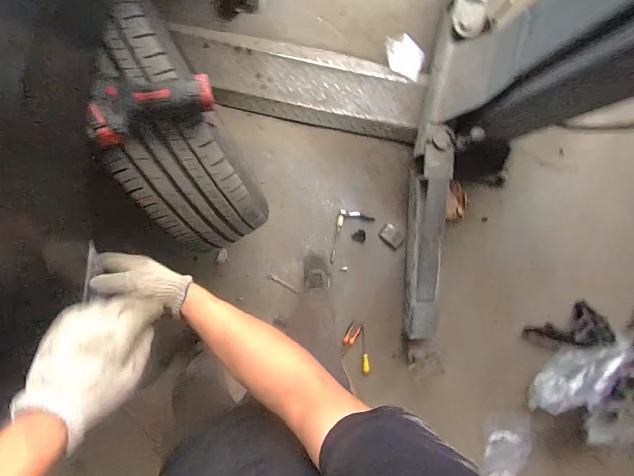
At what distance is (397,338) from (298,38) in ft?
4.069

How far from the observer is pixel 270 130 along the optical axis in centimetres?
122.6

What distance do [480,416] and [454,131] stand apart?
1.216 metres

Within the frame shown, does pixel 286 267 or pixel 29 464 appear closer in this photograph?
pixel 29 464

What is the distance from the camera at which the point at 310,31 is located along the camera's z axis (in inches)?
47.17

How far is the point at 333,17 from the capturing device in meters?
1.198

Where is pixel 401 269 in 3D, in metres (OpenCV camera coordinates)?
(0.337, 0.128, 1.246)

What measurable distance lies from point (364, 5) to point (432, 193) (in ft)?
2.550

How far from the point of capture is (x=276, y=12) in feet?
3.814

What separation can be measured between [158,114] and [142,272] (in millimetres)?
249

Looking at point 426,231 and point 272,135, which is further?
point 272,135

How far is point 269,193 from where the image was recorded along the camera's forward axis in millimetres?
1295

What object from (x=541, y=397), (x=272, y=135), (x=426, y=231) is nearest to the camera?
(x=426, y=231)

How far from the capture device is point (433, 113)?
1.075m

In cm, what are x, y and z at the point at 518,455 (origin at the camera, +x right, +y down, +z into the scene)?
(88.4, 95.8, 137.3)

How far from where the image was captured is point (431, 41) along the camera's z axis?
44.52 inches

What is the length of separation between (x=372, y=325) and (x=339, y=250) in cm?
34.3

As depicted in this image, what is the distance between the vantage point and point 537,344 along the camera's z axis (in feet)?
4.479

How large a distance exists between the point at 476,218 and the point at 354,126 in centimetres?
78.2

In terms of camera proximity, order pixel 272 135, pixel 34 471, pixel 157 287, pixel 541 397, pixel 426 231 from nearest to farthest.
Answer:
pixel 34 471 < pixel 157 287 < pixel 426 231 < pixel 272 135 < pixel 541 397

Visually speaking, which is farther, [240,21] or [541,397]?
[541,397]

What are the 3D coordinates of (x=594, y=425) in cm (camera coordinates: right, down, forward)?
(119.8, 81.1, 135.1)

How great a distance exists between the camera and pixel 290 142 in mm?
1224
